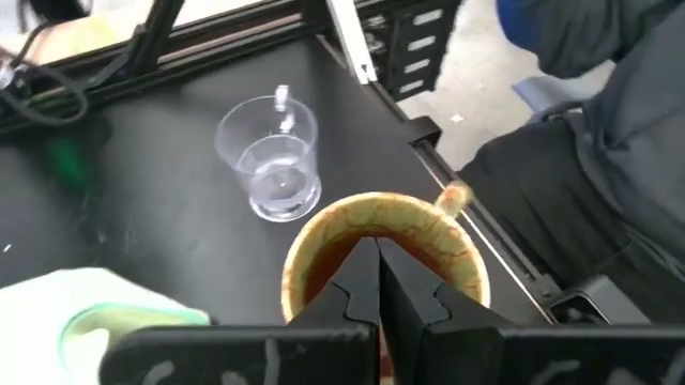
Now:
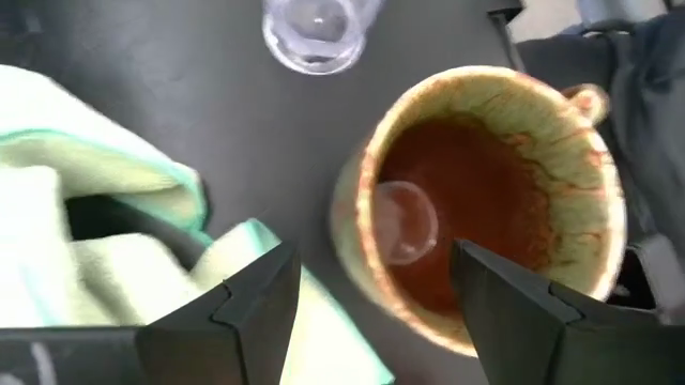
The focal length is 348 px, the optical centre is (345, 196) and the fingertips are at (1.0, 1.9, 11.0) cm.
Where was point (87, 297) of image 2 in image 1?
out of view
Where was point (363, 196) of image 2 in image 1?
[285, 296]
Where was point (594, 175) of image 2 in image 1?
[460, 244]
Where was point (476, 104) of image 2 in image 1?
[369, 217]
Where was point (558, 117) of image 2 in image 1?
[421, 212]
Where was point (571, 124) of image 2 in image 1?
[431, 214]
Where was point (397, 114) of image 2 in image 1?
[302, 240]
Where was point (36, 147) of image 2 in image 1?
[97, 316]
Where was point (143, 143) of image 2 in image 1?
[168, 300]
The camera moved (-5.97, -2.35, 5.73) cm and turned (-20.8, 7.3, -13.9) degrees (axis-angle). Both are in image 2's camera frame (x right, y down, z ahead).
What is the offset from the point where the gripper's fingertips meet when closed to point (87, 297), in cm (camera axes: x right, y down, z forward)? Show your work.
In image 1: out of view, so can't triangulate
Depth ≈ 13.5 cm
Right of the camera ≈ -10.2 cm
Down from the camera ≈ 4.0 cm
From the fingertips = (right, down, depth) − fingertips = (-10.2, 4.0, 13.5) − (1.0, 1.9, 11.0) = (-11.2, 2.1, 2.5) cm
Between the fingers? no
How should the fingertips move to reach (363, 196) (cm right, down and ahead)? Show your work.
In image 1: (285, 296)
Lens distortion: small
With the camera's turn undone = (285, 296) rotated by (20.8, -7.3, 13.9) degrees = (233, 146)
Parallax in x = 233 − 363 = -130 px
Pixels from centre = 233 − 345 = -112 px
Depth = (focal length × move right − pixels from centre × move ahead) / parallax = (348 × (-5.97) − (-112) × 5.73) / (-130) = (-2077.56 − (-641.76)) / (-130) = -1435.8 / (-130) = 11.0 cm
Right of the camera = (x − centre x) × depth / focal length = (363 − 345) × 11.0 / 348 = 0.6 cm
Down from the camera = (y − centre y) × depth / focal length = (196 − 196) × 11.0 / 348 = 0.0 cm
From the fingertips = (right, down, depth) − fingertips = (0.6, 0.0, 11.0) − (1.0, 1.9, 11.0) = (-0.4, -1.9, 0.0) cm
Between the fingers? maybe
